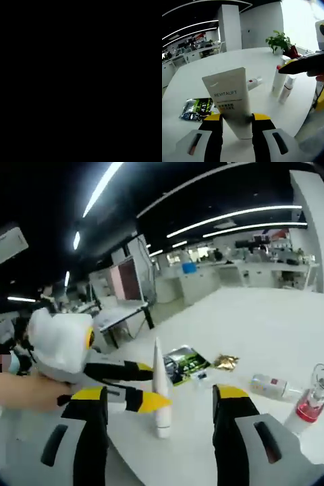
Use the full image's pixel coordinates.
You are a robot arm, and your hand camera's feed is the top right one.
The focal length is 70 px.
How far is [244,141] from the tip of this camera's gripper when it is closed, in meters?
0.122

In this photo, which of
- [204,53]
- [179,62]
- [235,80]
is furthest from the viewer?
[204,53]

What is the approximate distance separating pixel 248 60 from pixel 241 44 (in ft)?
8.553

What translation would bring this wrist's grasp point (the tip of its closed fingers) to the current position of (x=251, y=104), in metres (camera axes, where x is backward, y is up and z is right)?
(-0.133, -0.039, 0.047)

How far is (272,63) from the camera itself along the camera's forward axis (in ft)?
1.955

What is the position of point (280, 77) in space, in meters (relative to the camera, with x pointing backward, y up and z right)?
(-0.230, 0.011, 0.132)

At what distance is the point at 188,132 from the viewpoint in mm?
142

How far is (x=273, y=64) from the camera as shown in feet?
1.883

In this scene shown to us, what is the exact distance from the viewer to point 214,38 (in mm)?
4268

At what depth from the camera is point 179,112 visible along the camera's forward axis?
0.650 ft

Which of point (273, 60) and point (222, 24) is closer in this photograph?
point (273, 60)

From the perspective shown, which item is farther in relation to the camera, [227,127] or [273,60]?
[273,60]

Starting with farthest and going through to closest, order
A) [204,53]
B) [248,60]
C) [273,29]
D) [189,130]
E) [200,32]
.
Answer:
[200,32] > [204,53] > [273,29] > [248,60] > [189,130]

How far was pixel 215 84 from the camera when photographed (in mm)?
73

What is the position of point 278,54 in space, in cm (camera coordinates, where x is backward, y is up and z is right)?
(-86.5, 36.1, 50.0)

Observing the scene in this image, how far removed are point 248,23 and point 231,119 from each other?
3.689 metres

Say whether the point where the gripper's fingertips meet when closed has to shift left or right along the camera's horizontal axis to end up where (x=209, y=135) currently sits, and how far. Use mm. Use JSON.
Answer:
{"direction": "left", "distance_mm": 17}

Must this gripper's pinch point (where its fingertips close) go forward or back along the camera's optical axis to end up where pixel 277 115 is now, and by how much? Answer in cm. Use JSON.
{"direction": "forward", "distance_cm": 8.7}

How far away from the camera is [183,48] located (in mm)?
3164

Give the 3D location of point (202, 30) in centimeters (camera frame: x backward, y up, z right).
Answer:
(-359.0, 371.8, -285.8)

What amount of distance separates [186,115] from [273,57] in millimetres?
899

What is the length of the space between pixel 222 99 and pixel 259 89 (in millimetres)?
265

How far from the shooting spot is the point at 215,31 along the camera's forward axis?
4.164 m

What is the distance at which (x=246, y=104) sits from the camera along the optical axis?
3.52 inches

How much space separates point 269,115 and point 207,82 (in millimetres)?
226

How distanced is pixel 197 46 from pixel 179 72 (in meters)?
3.536

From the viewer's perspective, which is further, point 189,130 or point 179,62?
point 179,62
